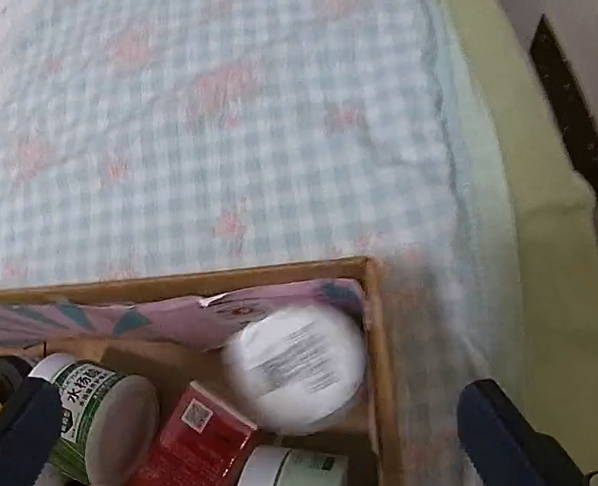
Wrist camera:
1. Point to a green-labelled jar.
96,417
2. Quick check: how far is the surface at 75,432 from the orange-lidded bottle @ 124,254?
Not in the image.
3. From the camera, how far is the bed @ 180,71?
12.8 inches.
